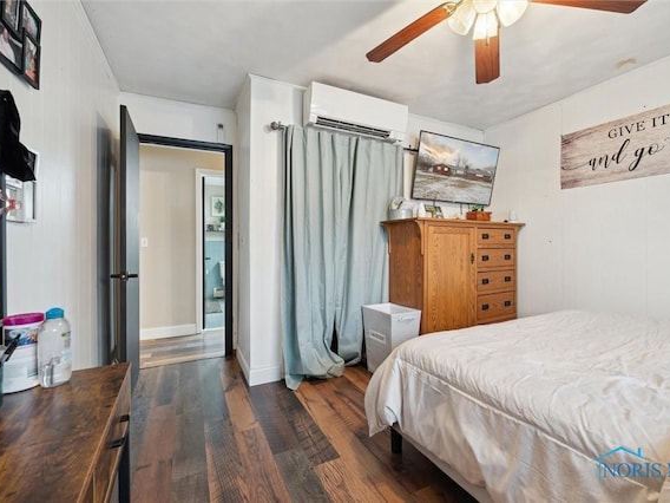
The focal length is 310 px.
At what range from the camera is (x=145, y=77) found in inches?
96.4

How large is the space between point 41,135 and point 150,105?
5.61 feet

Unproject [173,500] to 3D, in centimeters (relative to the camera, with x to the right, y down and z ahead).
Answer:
(-68, 106, 134)

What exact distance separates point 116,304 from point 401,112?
113 inches

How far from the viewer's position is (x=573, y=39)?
6.31 feet

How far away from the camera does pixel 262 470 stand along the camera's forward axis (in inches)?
58.8

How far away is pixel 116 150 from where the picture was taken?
8.16 ft

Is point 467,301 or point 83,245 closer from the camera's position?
point 83,245

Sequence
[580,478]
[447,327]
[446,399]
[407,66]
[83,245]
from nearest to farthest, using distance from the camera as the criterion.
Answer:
[580,478], [446,399], [83,245], [407,66], [447,327]

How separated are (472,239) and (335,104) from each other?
1707 mm

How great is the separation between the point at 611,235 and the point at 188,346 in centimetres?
410

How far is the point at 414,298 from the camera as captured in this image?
2626mm

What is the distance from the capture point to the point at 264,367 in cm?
246

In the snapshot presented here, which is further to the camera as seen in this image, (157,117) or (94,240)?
(157,117)

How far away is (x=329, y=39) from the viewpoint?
1975 mm

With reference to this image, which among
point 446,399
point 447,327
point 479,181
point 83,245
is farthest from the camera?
point 479,181

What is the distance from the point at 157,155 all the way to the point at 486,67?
3467 millimetres

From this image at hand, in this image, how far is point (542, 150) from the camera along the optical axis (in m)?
2.91

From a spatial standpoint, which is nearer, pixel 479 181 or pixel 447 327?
pixel 447 327

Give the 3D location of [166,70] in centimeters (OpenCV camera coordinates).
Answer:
(-126, -136, 235)

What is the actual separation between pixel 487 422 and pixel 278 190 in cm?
210

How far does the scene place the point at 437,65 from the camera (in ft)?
7.31

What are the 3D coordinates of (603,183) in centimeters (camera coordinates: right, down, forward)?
(223, -56, 246)
